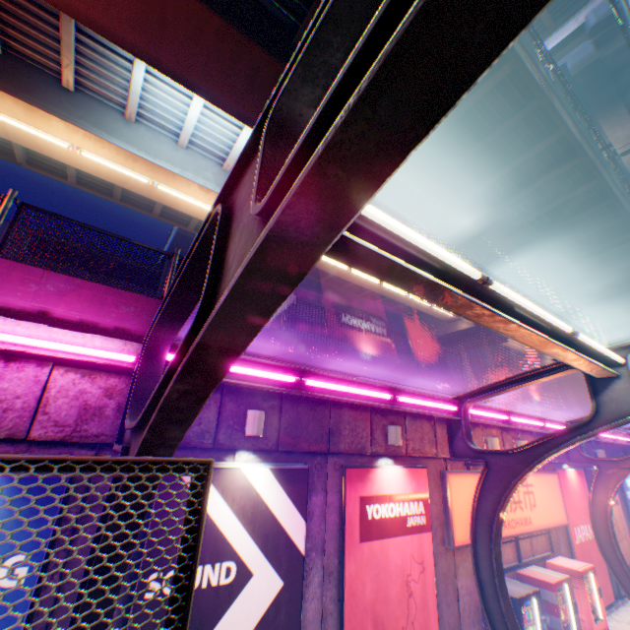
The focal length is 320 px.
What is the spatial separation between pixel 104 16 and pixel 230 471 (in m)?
10.3

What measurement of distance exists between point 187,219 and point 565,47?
93.6ft

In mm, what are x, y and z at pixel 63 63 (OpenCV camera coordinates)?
(-7523, -7523, 9422)

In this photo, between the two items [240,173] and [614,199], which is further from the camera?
[614,199]

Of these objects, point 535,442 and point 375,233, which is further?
point 535,442

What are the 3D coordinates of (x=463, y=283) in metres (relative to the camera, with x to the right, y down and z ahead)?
(1.63, -0.35, 3.47)

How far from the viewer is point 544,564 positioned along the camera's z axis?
9617 millimetres

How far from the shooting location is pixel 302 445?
6160mm

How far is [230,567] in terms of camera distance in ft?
15.7

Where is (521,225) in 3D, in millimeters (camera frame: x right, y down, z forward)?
(10224, -4417, 15617)

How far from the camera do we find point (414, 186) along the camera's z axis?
11523mm

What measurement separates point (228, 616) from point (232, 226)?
5.59 meters

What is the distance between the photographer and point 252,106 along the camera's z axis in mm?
9086

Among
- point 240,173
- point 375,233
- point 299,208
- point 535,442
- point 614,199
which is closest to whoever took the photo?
point 299,208

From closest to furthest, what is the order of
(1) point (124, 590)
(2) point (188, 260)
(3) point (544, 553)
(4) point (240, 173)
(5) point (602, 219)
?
1. (4) point (240, 173)
2. (2) point (188, 260)
3. (1) point (124, 590)
4. (3) point (544, 553)
5. (5) point (602, 219)

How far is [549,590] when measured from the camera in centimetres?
799

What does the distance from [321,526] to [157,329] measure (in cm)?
481

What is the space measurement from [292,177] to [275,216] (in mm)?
210

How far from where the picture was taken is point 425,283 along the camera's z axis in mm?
2889

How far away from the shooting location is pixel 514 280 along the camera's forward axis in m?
17.3

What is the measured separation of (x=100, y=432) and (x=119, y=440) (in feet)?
2.23

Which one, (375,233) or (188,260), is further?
(188,260)

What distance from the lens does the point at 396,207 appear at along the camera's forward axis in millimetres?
12562
